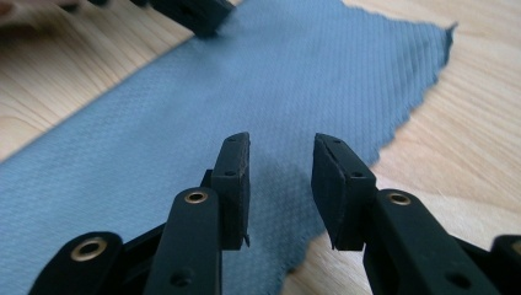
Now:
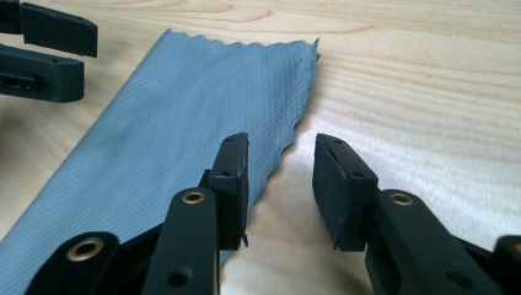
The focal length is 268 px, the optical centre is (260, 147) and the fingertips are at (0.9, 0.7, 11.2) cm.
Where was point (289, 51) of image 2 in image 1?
[417, 30]
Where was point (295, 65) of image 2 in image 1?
[424, 42]
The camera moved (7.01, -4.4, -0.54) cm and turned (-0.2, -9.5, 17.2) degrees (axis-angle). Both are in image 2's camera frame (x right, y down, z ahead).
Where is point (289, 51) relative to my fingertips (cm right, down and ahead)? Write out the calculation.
Match in image 1: (417, 30)
Lens distortion: small
Corrected for the turn = (417, 30) rotated by (0.2, 9.5, -17.2) degrees = (434, -37)
Parallax in x = 434 - 289 = 145 px
Pixels from centre = 434 - 260 = 174 px
Depth = (focal length × move right - pixels from centre × move ahead) / parallax = (268 × 7.01 - 174 × (-0.54)) / 145 = (1878.68 - (-93.96)) / 145 = 1972.64 / 145 = 13.6 cm
Right of the camera = (x - centre x) × depth / focal length = (289 - 260) × 13.6 / 268 = 1.5 cm
Down from the camera = (y - centre y) × depth / focal length = (51 - 147) × 13.6 / 268 = -4.9 cm
Offset = (right, down, depth) - fingertips = (1.5, -4.9, 13.6) - (0.9, 0.7, 11.2) = (0.6, -5.6, 2.4) cm
Between the fingers? no
